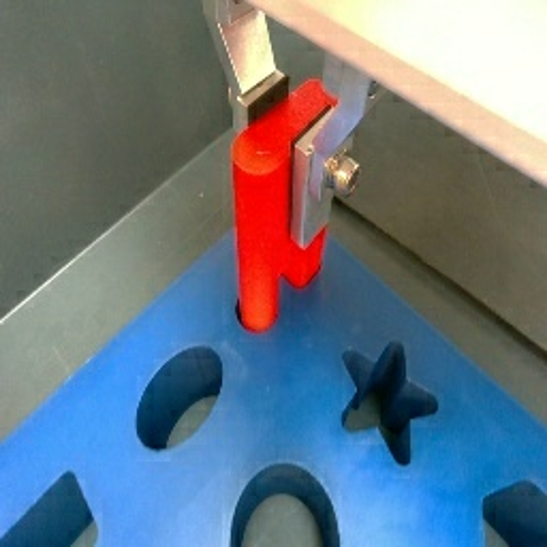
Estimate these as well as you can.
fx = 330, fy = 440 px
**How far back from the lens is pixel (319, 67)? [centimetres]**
Roughly 27.9 centimetres

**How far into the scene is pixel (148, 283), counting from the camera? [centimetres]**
Roughly 25.2 centimetres

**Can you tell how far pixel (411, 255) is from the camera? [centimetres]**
Roughly 26.1 centimetres

